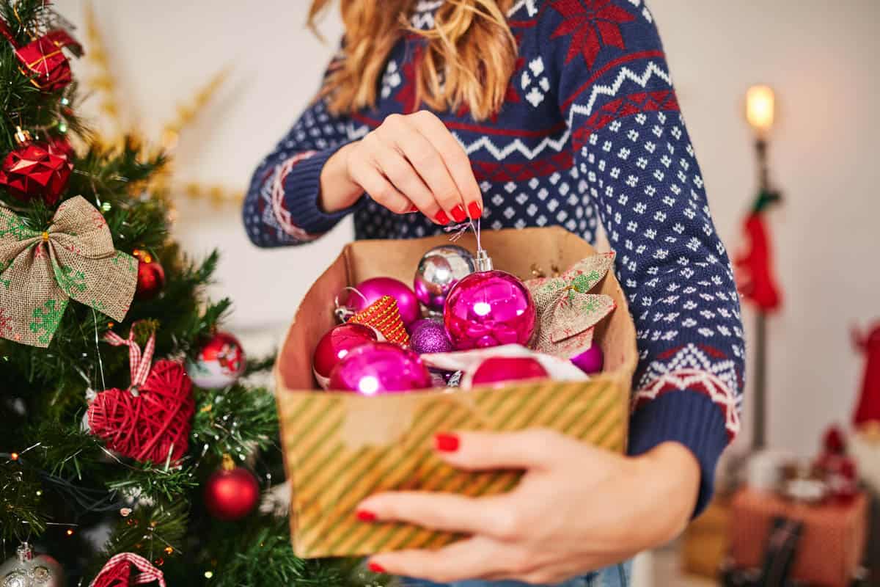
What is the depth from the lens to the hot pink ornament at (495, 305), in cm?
47.2
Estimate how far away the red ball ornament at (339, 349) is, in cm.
45.5
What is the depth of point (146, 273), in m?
0.64
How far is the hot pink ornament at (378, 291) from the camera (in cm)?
59.7
